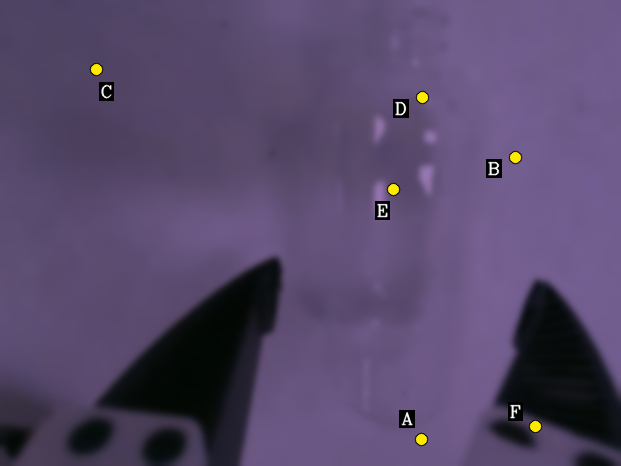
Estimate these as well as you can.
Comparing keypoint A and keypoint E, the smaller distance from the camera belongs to keypoint E.
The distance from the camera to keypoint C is 131 mm.
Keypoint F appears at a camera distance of 76 mm.
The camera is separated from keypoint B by 141 mm.
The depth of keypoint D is 133 mm.
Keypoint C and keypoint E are 96 mm apart.
